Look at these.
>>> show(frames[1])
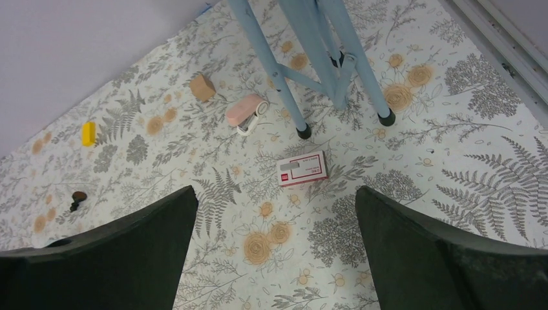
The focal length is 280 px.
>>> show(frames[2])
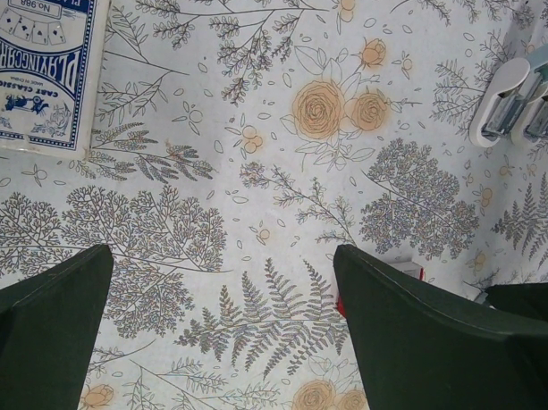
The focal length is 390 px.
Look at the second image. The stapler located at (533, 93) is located 28.7 cm from the end effector's fingertips.
